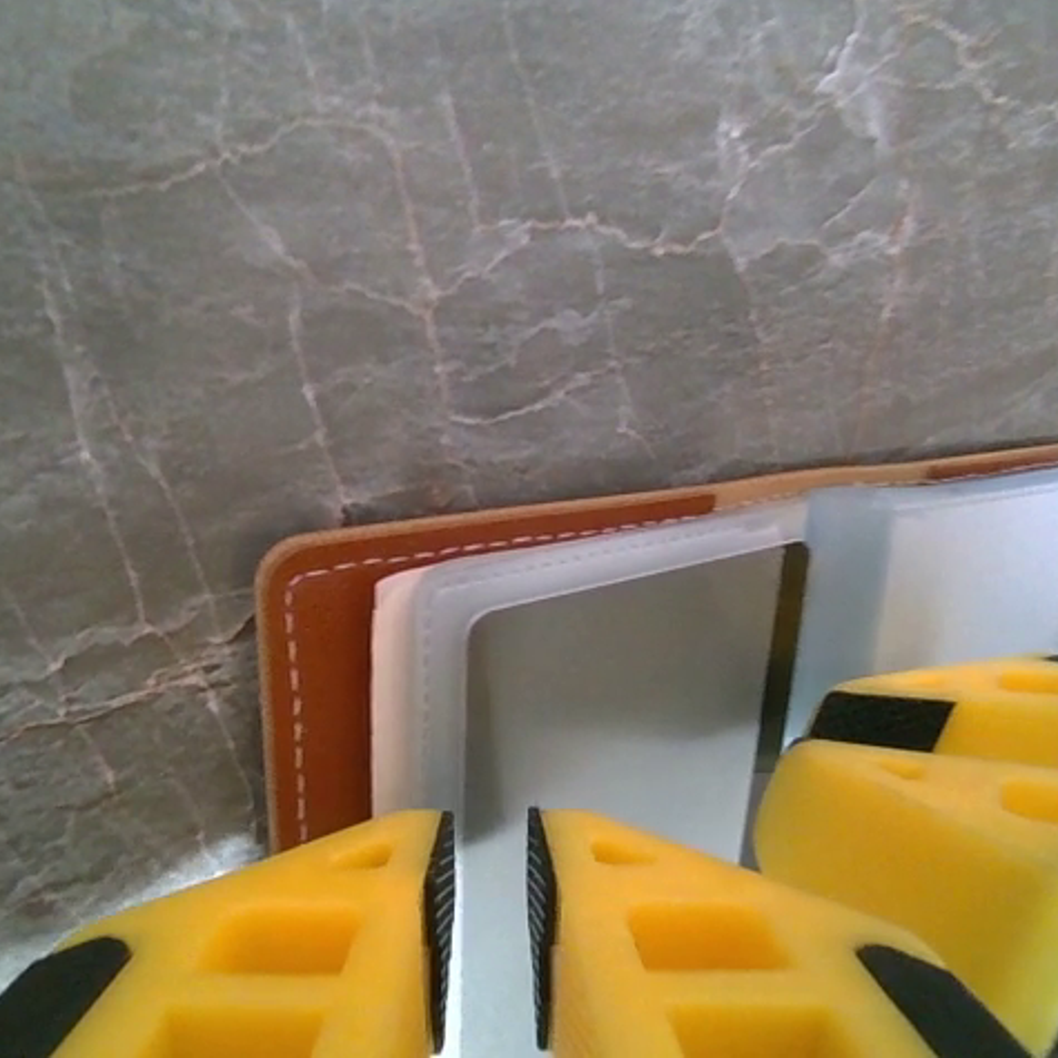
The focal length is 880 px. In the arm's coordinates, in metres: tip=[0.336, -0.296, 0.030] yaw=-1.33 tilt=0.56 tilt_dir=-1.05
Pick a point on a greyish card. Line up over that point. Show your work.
Greyish card: pixel (635, 691)
Spot straight below the gripper: (464, 821)
Offset right in the image ≈ 0.025 m
Offset up in the image ≈ 0.009 m
Image right, in the arm's axes = (cos(yaw), sin(yaw)) = (cos(-1.33), sin(-1.33)) = (0.238, -0.971)
Image up, in the arm's axes = (-sin(yaw), cos(yaw)) = (0.971, 0.238)
Move = offset right × image right + offset up × image up = 0.025 × (0.238, -0.971) + 0.009 × (0.971, 0.238) = (0.015, -0.022) m
Goal = tip + move = (0.336, -0.296) + (0.015, -0.022) = (0.351, -0.318) m
Length of the move = √(0.015² + (-0.022)²) = 0.027 m
Lined up to begin with (within 0.02 m)? 0.027 ≥ 0.02, so no
